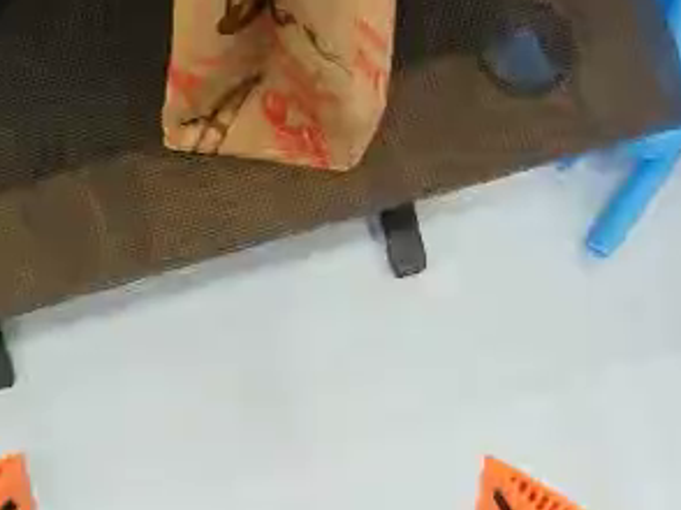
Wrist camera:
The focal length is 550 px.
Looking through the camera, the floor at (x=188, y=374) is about 109.6 centimeters away.
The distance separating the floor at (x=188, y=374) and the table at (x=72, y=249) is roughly 65.6 centimeters.
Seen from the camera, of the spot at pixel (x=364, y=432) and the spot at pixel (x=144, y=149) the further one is the spot at pixel (x=364, y=432).
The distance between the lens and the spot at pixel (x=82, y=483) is 101.4 centimeters.
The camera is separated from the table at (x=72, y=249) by 49.4 centimeters.
